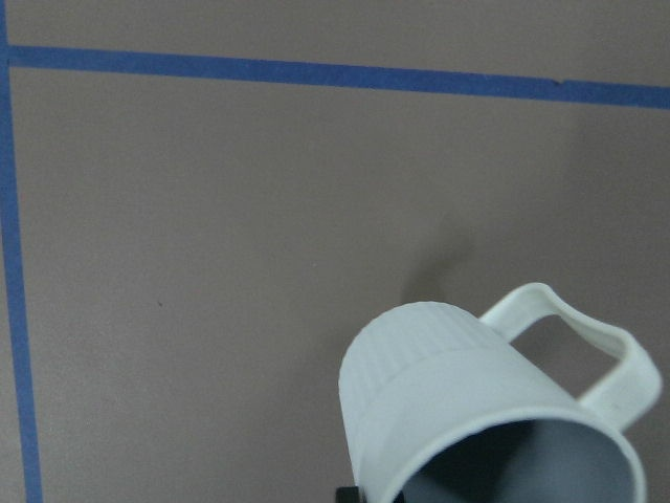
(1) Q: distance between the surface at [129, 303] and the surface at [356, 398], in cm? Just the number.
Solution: 15.0
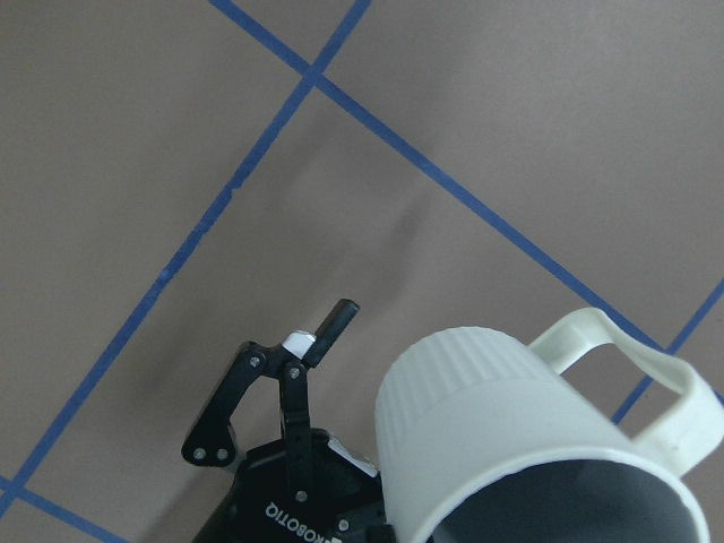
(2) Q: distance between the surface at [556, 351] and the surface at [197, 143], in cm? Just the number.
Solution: 28.6
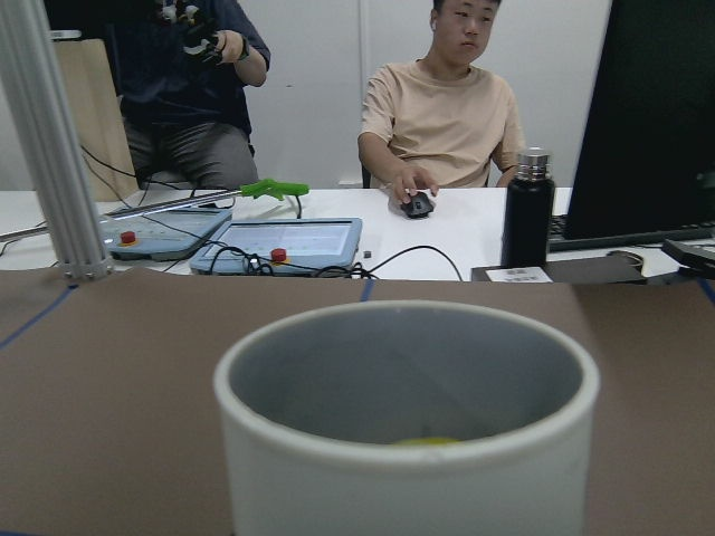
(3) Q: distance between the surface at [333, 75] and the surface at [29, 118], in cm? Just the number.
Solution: 192.8
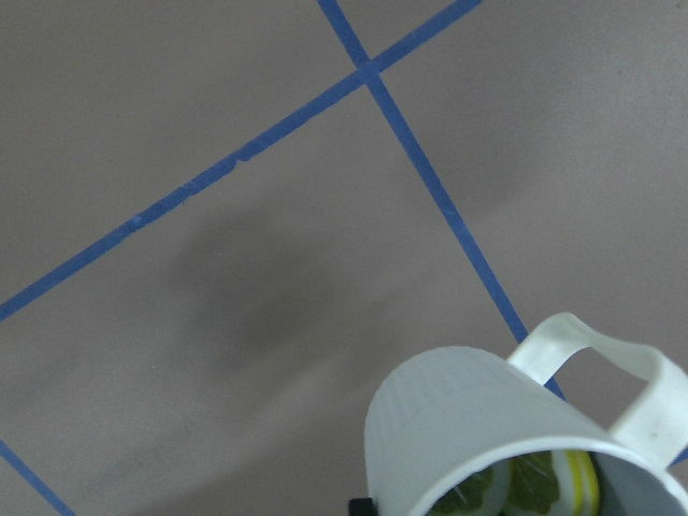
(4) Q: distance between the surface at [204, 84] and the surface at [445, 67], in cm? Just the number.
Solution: 15.4
